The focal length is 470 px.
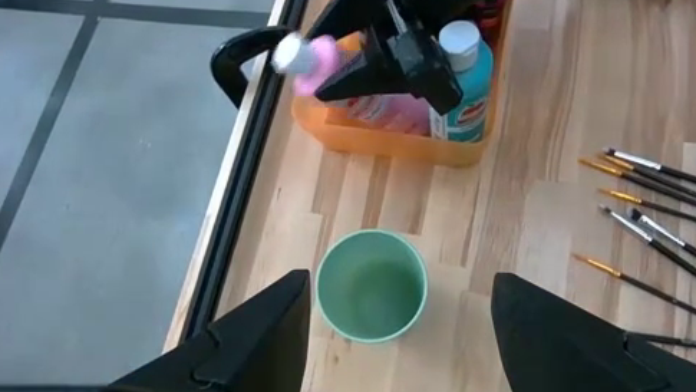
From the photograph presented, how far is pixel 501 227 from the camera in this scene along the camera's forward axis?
43.2 cm

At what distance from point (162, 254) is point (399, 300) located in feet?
3.962

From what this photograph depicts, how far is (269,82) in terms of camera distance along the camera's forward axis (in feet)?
1.733

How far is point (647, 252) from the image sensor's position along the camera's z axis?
15.63 inches

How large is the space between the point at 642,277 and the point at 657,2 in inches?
11.60

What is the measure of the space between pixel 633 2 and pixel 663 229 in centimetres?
25.0

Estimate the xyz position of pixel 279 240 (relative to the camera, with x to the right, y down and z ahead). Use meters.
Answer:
(-0.070, 0.046, 0.474)

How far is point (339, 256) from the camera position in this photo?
0.357m

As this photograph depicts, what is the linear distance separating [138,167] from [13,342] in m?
0.666

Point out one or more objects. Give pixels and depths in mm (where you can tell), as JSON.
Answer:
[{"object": "black rail", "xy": [237, 216], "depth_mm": 481}, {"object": "teal bottle", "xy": [467, 81]}, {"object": "orange tray", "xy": [381, 138], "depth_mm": 436}, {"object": "green cup", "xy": [370, 286], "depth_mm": 423}]

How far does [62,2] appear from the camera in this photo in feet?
6.436

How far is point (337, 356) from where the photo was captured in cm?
42.0

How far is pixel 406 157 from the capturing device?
18.29 inches

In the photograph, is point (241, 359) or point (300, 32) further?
point (300, 32)

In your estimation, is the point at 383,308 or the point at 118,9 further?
the point at 118,9

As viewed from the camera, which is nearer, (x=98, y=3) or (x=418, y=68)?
(x=418, y=68)

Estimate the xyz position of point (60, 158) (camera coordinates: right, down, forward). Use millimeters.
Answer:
(-1012, -130, 1667)

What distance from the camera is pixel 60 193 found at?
1.612 metres
